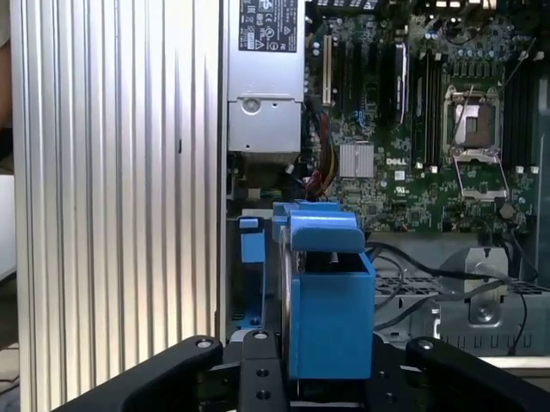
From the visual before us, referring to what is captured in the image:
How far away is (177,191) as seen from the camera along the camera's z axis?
45.1 cm

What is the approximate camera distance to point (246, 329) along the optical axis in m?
0.322

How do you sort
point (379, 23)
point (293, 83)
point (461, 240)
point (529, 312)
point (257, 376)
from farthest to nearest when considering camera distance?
point (461, 240) > point (379, 23) > point (529, 312) > point (293, 83) > point (257, 376)

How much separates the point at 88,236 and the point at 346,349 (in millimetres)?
445

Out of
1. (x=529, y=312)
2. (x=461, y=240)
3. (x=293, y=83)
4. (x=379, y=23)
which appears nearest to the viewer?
(x=293, y=83)

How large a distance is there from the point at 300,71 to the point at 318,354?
25.9cm

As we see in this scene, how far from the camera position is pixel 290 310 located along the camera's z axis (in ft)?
0.303

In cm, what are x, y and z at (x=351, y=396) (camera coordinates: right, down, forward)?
(2.1, 5.0, 9.1)

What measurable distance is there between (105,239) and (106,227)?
0.051 feet

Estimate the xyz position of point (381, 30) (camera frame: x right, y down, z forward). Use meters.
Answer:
(0.139, -0.235, 0.439)

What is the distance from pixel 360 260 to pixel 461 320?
1.159 ft

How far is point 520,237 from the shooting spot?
45.8 centimetres

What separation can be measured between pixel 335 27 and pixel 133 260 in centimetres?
40.2

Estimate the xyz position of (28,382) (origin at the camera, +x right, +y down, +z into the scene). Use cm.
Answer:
(-32.5, 22.8, 44.5)

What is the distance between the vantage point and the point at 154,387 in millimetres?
85

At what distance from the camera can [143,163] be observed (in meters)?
0.446

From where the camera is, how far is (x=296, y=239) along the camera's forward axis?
8.7 cm

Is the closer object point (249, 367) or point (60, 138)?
point (249, 367)

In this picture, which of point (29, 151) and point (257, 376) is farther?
point (29, 151)

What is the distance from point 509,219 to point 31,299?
64.9 centimetres

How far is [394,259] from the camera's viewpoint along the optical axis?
1.524 ft

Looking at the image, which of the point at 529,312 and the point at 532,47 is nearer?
the point at 529,312

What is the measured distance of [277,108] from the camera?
0.293 metres
